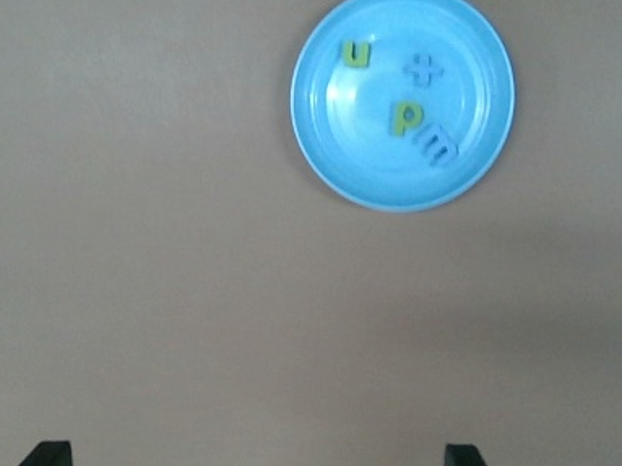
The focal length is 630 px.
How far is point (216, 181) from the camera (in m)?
0.621
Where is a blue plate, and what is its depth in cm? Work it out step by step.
Position in the image: (332, 129)
Opposite edges: (291, 98), (515, 98)
Span in pixels = 515 - 291 = 224 px
True span ~ 20.1 cm
Depth = focal length * true span / span in pixels = 630 * 20.1 / 224 = 56.5 cm
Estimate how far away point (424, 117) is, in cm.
58.7
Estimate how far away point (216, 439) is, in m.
0.667
